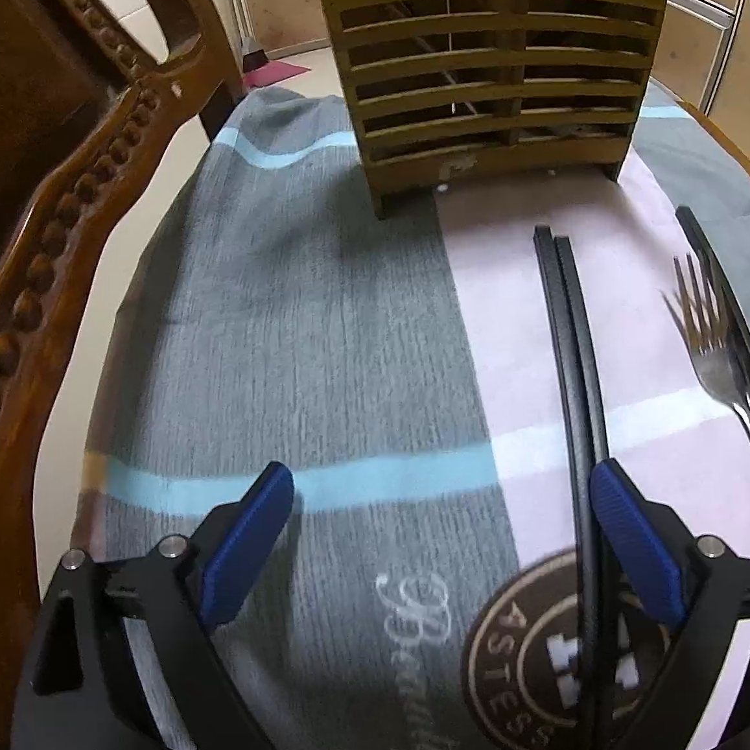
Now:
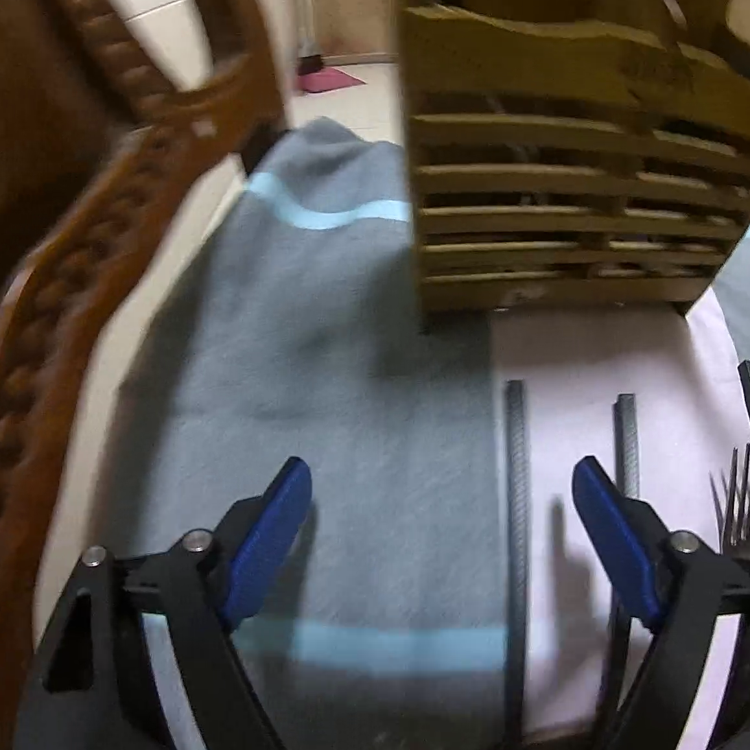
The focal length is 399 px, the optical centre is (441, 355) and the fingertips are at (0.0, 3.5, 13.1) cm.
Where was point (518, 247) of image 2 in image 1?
[442, 123]
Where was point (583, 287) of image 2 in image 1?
[509, 154]
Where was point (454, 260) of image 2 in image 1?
[391, 142]
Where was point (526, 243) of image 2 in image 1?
[447, 119]
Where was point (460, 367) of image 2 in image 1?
[414, 235]
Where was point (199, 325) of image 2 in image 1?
[186, 251]
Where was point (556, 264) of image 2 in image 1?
[478, 134]
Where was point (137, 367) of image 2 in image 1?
[135, 291]
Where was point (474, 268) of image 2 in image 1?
[409, 148]
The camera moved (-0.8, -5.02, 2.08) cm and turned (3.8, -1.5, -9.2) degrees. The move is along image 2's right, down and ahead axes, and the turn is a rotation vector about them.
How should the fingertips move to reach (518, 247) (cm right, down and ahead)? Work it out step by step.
In image 1: (442, 123)
Lens distortion: too large to triangulate
Depth ≈ 13.8 cm
Right of the camera ≈ 2.8 cm
Down from the camera ≈ -3.9 cm
From the fingertips = (right, down, depth) - fingertips = (2.8, -3.9, 13.8) - (0.0, 3.5, 13.1) = (2.8, -7.4, 0.7) cm
Would closing now pinch that exact spot? no
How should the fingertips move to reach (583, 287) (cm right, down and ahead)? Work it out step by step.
In image 1: (509, 154)
Lens distortion: too large to triangulate
Depth ≈ 15.8 cm
Right of the camera ≈ 6.0 cm
Down from the camera ≈ -2.8 cm
From the fingertips = (right, down, depth) - fingertips = (6.0, -2.8, 15.8) - (0.0, 3.5, 13.1) = (6.0, -6.3, 2.7) cm
Would closing now pinch that exact spot? no
